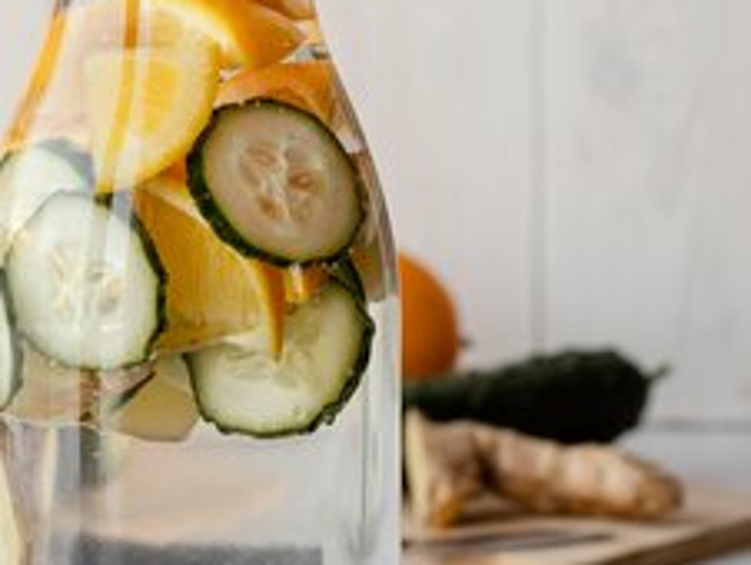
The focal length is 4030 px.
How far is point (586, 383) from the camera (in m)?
1.28
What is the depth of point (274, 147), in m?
0.82
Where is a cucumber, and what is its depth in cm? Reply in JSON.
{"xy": [543, 393], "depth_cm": 126.4}
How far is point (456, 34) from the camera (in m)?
1.48
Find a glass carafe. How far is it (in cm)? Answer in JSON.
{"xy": [181, 310], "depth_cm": 81.0}
